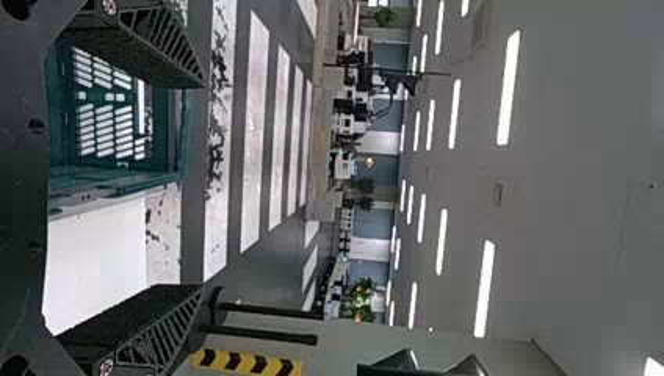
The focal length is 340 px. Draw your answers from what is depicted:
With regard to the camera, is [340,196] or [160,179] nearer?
[160,179]

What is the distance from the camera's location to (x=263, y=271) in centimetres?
410.3

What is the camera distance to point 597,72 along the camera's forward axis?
238.7 centimetres

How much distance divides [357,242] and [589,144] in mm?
12438

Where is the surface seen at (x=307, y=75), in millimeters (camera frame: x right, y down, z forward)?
(-418, -1888, 5798)

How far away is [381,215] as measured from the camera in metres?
14.40

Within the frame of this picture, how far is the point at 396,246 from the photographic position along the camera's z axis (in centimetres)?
1273.1

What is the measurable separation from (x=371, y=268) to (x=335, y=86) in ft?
31.49

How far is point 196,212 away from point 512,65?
11.937ft

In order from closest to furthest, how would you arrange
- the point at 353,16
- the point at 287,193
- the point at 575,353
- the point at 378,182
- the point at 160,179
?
the point at 160,179
the point at 575,353
the point at 287,193
the point at 353,16
the point at 378,182

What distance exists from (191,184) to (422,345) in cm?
219.3

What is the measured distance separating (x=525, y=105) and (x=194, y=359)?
374.1cm

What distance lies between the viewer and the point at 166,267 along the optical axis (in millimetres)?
2022

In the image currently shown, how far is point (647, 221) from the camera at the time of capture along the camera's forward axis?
1867 millimetres

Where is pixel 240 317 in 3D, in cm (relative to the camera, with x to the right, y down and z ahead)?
(-85.3, 121.8, 314.6)

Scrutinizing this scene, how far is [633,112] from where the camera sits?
203.5cm

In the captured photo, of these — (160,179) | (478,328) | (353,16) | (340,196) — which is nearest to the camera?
(160,179)

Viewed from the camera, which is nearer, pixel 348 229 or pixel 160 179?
pixel 160 179

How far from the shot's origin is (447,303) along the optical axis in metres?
5.67

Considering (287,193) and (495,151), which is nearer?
(495,151)

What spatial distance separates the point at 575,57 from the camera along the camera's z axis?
2.65m

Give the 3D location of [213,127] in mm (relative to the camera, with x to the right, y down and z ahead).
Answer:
(-868, -431, 2486)

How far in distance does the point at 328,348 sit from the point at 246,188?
5.271ft
